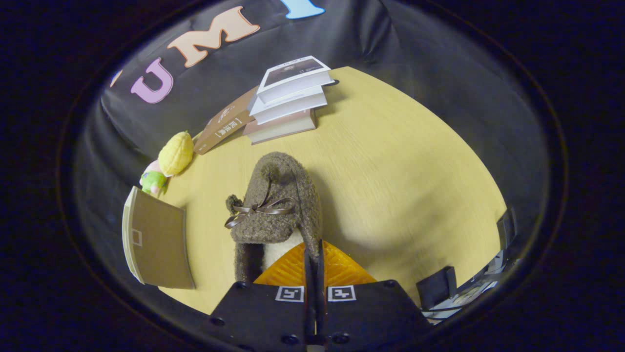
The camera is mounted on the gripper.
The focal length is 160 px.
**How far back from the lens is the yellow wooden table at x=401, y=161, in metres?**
0.238

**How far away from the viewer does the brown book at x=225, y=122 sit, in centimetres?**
33.6

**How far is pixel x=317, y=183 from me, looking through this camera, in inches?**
10.2

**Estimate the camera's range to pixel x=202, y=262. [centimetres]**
24.3

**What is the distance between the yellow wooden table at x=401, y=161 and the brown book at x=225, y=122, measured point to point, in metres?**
0.408

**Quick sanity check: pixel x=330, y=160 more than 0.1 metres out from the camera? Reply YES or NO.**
YES

